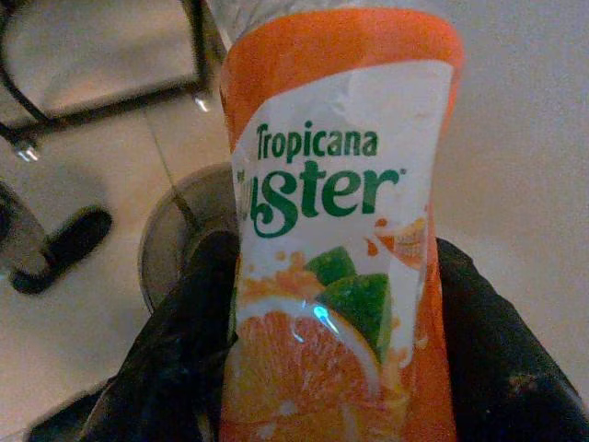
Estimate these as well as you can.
Of pixel (150, 172) and pixel (312, 133), nearest the camera position is pixel (312, 133).
The z-distance from the camera to pixel (413, 205) is 2.4 inches.
Seen from the camera, pixel (431, 57) lies at a depth of 2.4 inches.
From the viewpoint of this photo, pixel (422, 294) is 2.5 inches away.
The distance between the camera and pixel (278, 273) comes out to 2.4 inches.
Going straight from pixel (150, 172) to pixel (431, 57) covers 27.3 inches.
From pixel (278, 273) to pixel (312, 133) it is 0.9 inches.
